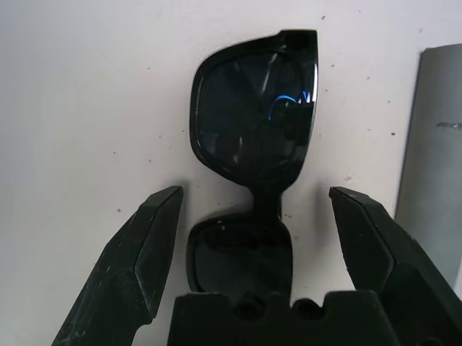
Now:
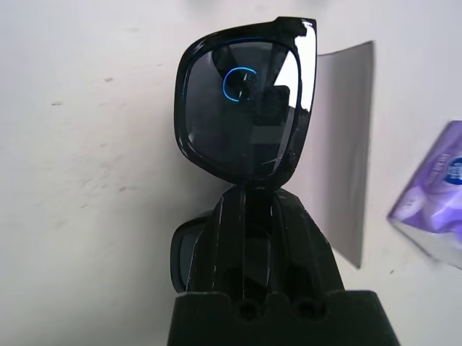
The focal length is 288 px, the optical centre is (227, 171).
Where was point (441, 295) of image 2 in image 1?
out of view
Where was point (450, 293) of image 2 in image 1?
out of view
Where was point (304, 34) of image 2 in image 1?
moved
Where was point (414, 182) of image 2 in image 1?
out of view
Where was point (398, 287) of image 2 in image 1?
out of view
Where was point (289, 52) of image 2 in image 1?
moved
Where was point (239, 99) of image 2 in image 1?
moved
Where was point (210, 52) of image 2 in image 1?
moved
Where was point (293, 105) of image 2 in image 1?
moved
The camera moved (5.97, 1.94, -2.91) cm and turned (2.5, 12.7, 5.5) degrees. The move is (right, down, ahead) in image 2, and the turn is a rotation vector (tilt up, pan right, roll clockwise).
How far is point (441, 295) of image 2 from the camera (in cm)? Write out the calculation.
Match in image 1: out of view, so can't triangulate
Depth by eye ≈ 36.4 cm
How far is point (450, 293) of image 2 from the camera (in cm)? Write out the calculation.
Match in image 1: out of view, so can't triangulate
Depth by eye ≈ 37.0 cm
